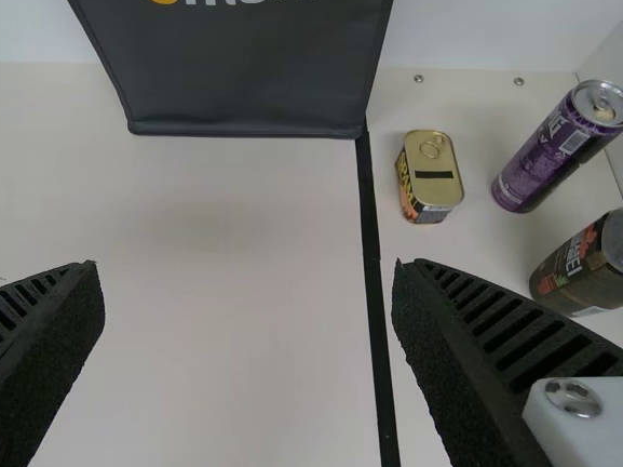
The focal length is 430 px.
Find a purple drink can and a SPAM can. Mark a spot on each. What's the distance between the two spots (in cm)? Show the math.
Purple drink can: pixel (585, 121), depth: about 36.9 cm
SPAM can: pixel (432, 190), depth: about 45.5 cm
Difference in the image plane: about 11.7 cm
Depth difference = 45.5 - 36.9 = 8.6 cm
Total distance = sqrt(difference in the image plane^2 + depth difference^2) = sqrt(11.7^2 + 8.6^2) = 14.5 cm
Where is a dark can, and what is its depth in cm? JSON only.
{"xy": [578, 282], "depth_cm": 38.0}
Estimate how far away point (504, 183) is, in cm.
48.1
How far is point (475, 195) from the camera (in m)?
0.509
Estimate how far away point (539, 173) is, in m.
0.434
